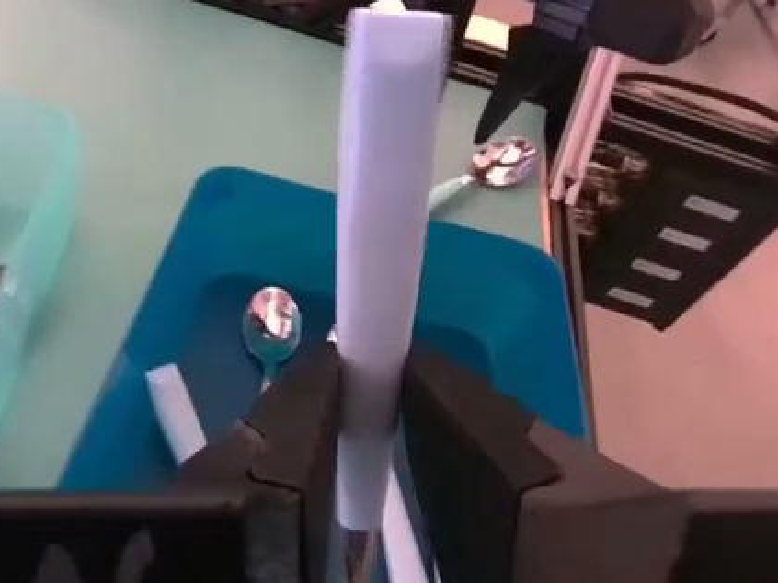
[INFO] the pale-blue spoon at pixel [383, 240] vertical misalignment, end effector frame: 0.03 metres up.
